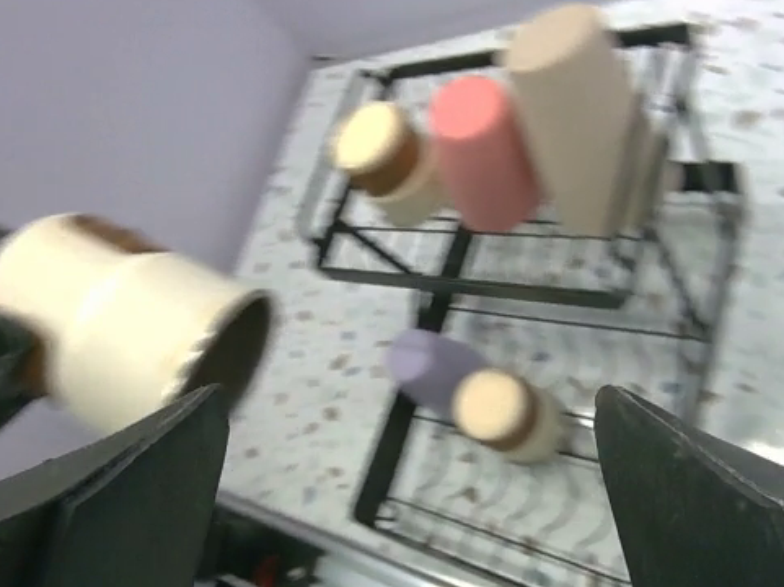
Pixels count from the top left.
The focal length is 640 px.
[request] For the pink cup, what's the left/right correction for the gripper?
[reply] Right: 4.7 centimeters
